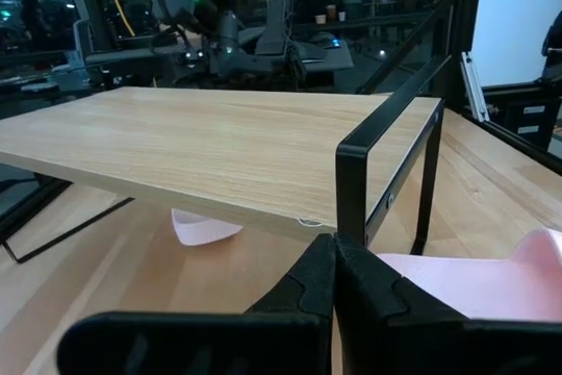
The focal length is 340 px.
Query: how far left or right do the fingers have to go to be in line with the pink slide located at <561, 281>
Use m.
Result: Right by 0.16 m.
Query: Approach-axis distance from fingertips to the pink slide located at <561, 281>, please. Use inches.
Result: 3 in.
